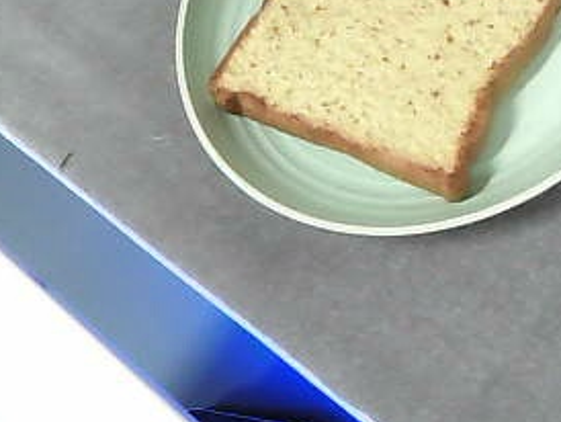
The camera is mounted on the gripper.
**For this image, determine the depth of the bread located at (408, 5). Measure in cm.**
Around 37.5 cm

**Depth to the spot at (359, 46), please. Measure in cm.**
Around 37.5 cm

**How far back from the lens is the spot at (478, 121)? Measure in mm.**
Around 352 mm

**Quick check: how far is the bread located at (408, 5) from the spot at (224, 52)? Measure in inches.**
Around 3.5 in

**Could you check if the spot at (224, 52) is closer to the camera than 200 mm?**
No

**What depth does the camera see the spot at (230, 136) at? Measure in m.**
Around 0.400 m

